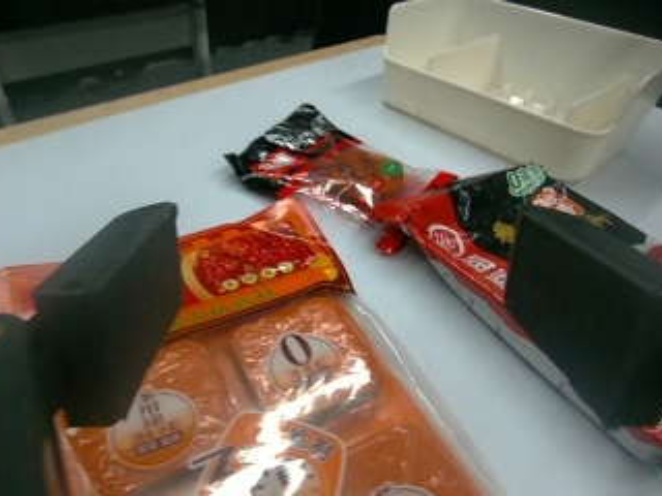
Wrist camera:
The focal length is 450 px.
At what distance from the camera does the spot at pixel (559, 352) appear? No need to be exact. Spell it out. Nine centimetres.
Could you tell me how far apart the tray at (540, 73) and the spot at pixel (396, 259) really are? No need to be exact. Spell it out. Thirty-one centimetres.
Which sits closer to the camera, the tray at (540, 73) or the spot at pixel (301, 459), in this frame? The spot at pixel (301, 459).
Tell me the distance from the viewpoint to the spot at pixel (87, 474). No need to be exact. Spell it out. Sixteen centimetres.
